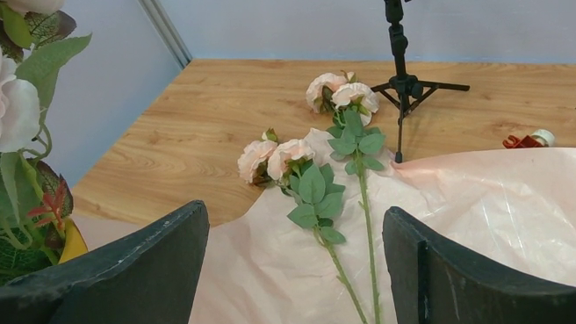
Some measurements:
- how far from the pale pink wrapping paper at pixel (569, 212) are the gripper tips right now
Options: 36.5 centimetres | 20.2 centimetres | 119.4 centimetres | 66.0 centimetres
- 36.5 centimetres
